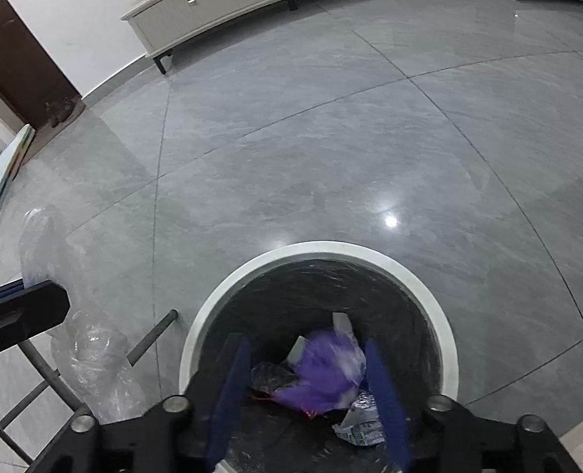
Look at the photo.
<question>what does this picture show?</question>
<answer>a gripper is reaching over a round bin with some crumpled wrappers in it, on a shiny grey tiled floor.</answer>
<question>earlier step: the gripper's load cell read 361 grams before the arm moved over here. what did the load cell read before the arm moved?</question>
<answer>it read 361 grams.</answer>
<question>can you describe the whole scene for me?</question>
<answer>the camera looks down at a dark round bin with a pale rim, holding a few crumpled wrappers, one of them purple. the dark gripper fingers are at the bottom of the view, and the floor around is glossy grey tile. there's something clear and crinkly on the left, and part of a light piece of furniture at the top.</answer>
<question>Distance of the round white-rimmed trash bin located at <319, 421> from the lens? Answer in a sentence.</question>
<answer>Judging by eye, the round white-rimmed trash bin located at <319, 421> is 37.5 cm from the camera.</answer>
<question>Work out which of the purple wrapper located at <320, 376> and the spot at <328, 38> is closer to the camera. Answer in a sentence.</question>
<answer>Checking the purple wrapper located at <320, 376> against the spot at <328, 38>, the one with less depth is the purple wrapper located at <320, 376>.</answer>
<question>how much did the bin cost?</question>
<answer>can't tell from the photo</answer>
